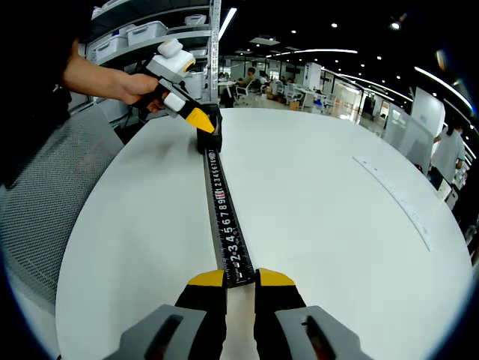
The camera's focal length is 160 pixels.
To pick up the tape measure, how wide is it across? No need to be exact.
=> Approximately 1 inch.
So how far away from us is the tape measure in this picture? No need to be exact.
=> Approximately 6 inches.
